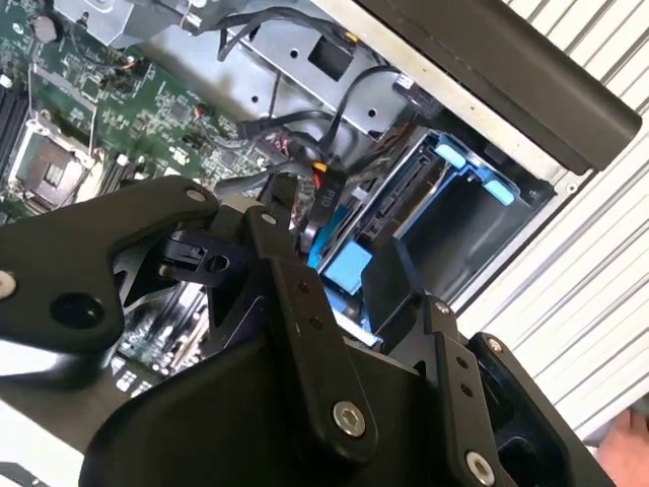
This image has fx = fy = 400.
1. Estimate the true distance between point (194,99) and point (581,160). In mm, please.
approximately 293 mm
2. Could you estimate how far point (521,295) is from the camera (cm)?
approximately 38.9 cm
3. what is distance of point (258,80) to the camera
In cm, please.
approximately 34.3 cm
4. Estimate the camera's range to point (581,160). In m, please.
approximately 0.183 m
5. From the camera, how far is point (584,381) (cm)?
approximately 41.1 cm
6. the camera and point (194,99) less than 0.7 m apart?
yes
